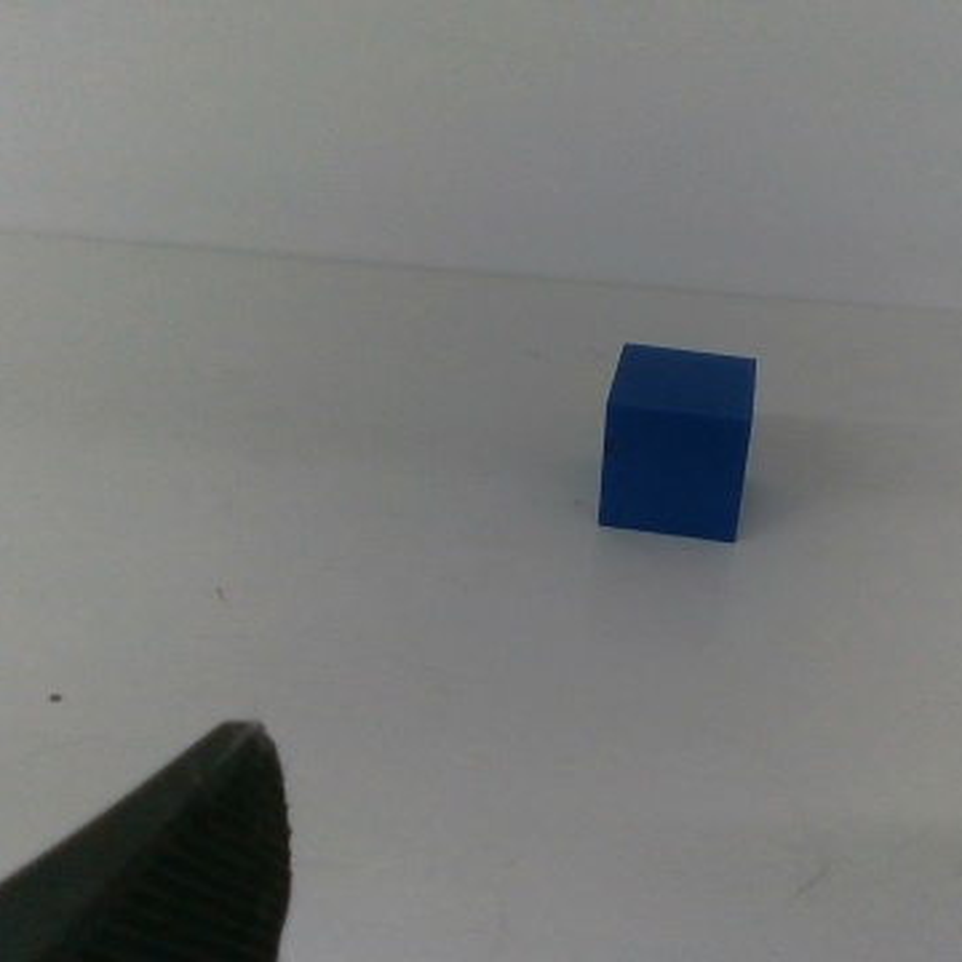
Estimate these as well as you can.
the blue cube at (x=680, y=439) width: 49 millimetres
